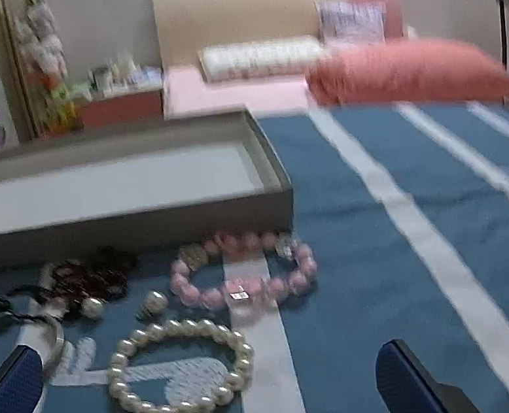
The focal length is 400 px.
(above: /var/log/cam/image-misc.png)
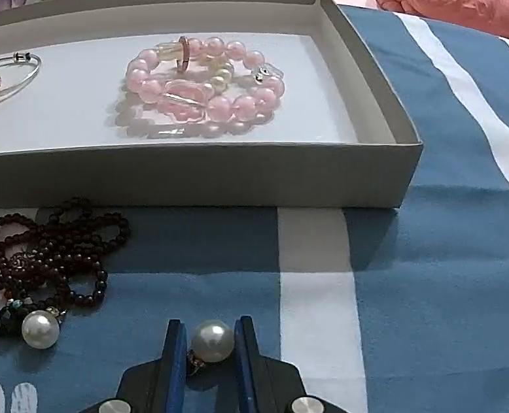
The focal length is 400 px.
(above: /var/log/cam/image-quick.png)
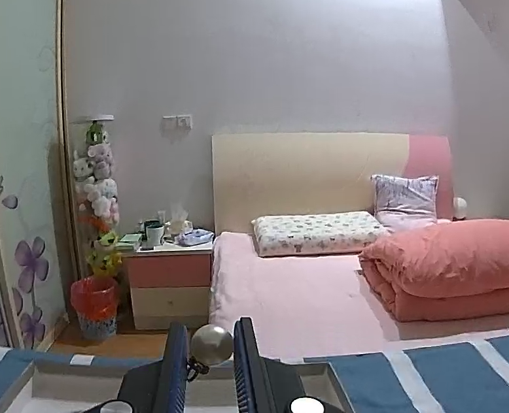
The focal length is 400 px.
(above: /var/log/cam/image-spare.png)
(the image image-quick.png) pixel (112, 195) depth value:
0.16 m.
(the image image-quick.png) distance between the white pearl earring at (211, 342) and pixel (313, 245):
0.06 m.
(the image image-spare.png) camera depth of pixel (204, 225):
2.38 m.
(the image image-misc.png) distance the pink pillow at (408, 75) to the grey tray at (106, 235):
1.21 m.
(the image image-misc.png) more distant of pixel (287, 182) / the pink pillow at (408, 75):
The pink pillow at (408, 75).
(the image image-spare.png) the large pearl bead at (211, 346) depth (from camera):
0.12 m.
